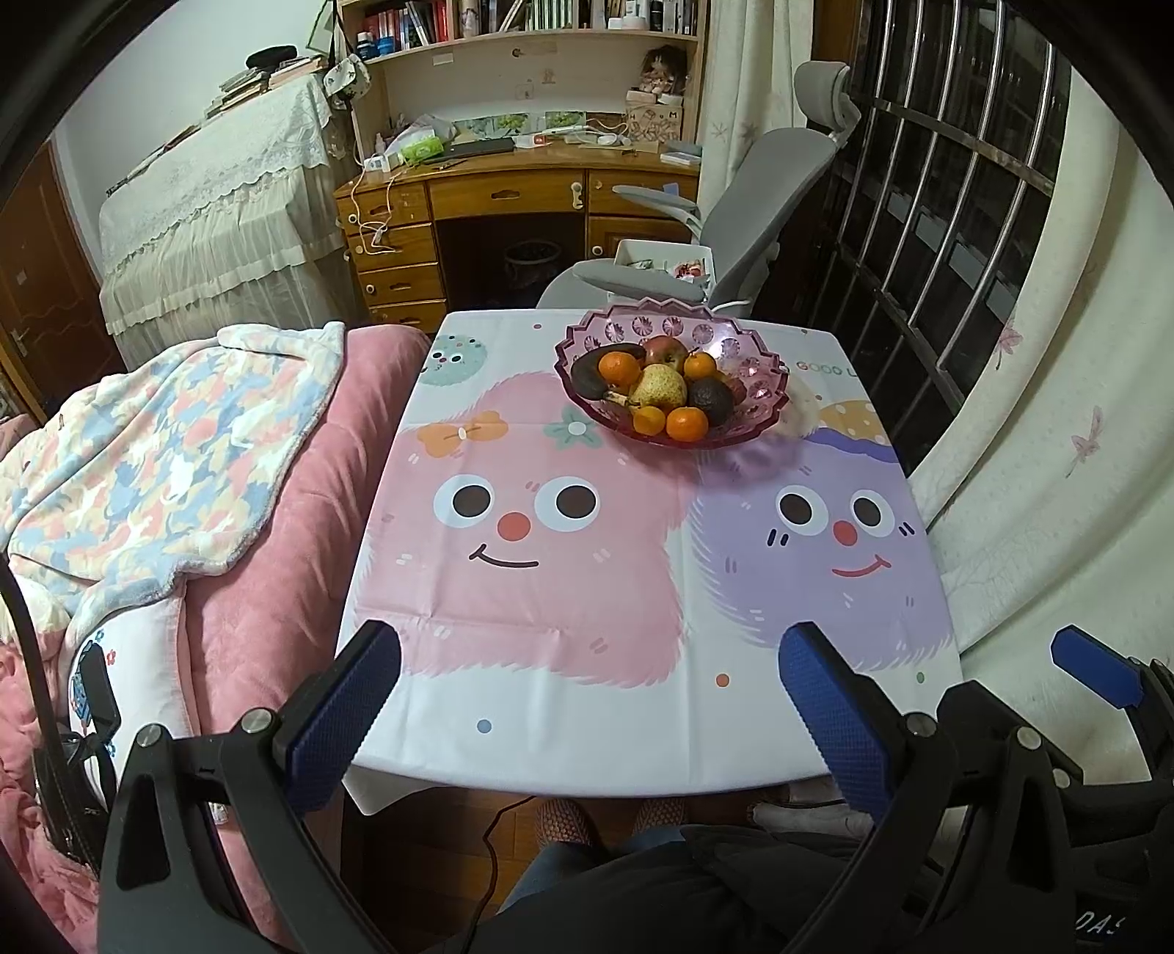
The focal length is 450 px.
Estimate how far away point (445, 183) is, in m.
1.080
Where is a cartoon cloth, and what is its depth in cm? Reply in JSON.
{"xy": [558, 588], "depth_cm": 41.8}
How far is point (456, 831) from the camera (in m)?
0.787
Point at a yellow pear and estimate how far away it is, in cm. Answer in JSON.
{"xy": [659, 386], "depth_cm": 47.0}
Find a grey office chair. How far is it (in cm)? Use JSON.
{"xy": [742, 213], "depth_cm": 75.8}
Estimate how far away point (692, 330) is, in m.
0.577
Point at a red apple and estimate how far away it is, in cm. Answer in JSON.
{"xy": [665, 349], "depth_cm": 52.3}
